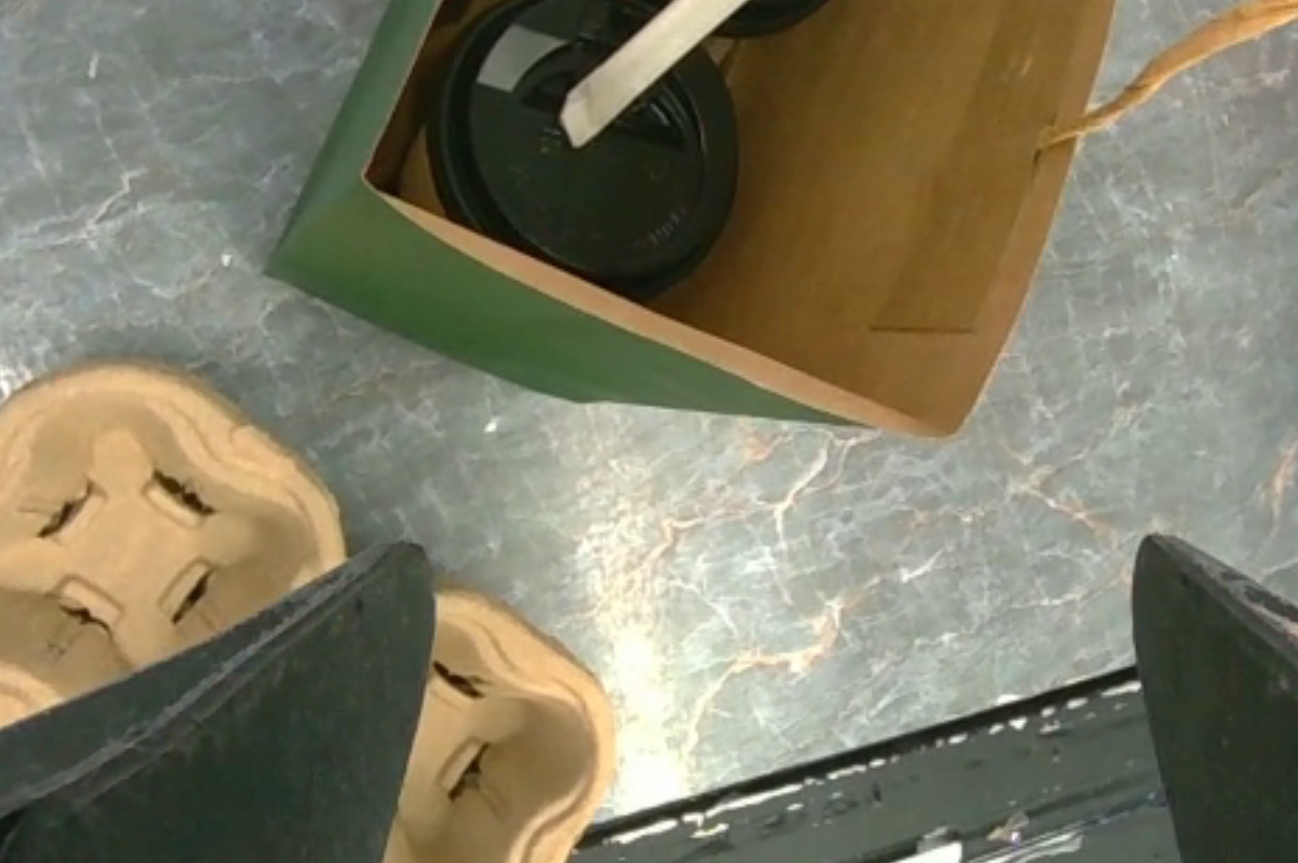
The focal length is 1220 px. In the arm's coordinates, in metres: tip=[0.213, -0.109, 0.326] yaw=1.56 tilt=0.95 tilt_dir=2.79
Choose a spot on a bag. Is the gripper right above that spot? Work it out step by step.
Bag: pixel (918, 119)
Spot straight below the gripper: (410, 458)
Error right in the image ~ 0.087 m
Error up in the image ~ 0.086 m
Image right, in the arm's axes = (cos(yaw), sin(yaw)) = (cos(1.56), sin(1.56)) = (0.011, 1.000)
Image up, in the arm's axes = (-sin(yaw), cos(yaw)) = (-1.000, 0.011)
Move = error right * image right + error up * image up = 0.087 * (0.011, 1.000) + 0.086 * (-1.000, 0.011) = (-0.085, 0.088) m
New position = tip + move = (0.213, -0.109) + (-0.085, 0.088) = (0.128, -0.021) m
Distance to move = sqrt((-0.085)**2 + 0.088**2) = 0.122 m
Lined up (within 0.02 m)? 0.122 >= 0.02, so no
